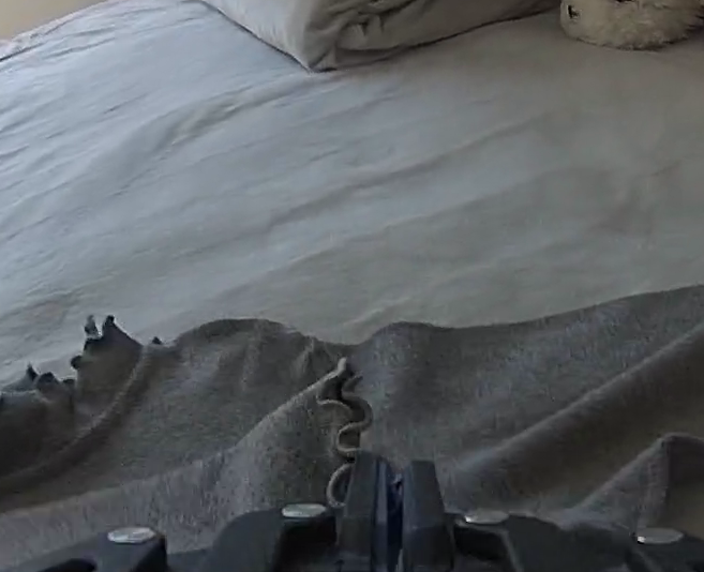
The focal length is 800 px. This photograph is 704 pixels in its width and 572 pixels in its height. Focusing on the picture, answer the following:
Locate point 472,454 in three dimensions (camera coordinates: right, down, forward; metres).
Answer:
(0.039, 0.055, 0.253)

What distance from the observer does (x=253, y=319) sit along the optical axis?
0.358m

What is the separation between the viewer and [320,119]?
0.548 m

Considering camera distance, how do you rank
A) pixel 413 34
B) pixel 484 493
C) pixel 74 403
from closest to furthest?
1. pixel 484 493
2. pixel 74 403
3. pixel 413 34

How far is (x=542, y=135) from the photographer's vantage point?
0.447m

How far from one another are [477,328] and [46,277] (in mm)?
262

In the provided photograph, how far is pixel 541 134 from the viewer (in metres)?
0.447

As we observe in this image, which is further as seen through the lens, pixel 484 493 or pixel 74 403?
pixel 74 403

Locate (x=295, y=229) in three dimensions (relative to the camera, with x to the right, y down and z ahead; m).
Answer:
(-0.030, -0.030, 0.419)

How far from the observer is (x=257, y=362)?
31.1 cm

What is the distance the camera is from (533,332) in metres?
0.307

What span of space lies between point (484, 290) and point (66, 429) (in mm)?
183

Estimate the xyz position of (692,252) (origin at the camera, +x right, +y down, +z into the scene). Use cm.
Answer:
(14.9, -1.5, 32.8)

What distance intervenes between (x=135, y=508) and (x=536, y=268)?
0.196 metres

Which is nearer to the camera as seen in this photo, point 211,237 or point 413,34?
point 211,237

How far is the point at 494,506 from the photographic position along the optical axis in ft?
0.757

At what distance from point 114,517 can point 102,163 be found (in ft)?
1.251

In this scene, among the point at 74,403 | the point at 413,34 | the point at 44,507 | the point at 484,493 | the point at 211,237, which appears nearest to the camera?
the point at 484,493

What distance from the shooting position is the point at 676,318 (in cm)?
29.2

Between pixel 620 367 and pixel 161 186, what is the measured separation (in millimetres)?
342

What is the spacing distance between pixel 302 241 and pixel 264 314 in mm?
63

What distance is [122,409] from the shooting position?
30.9cm
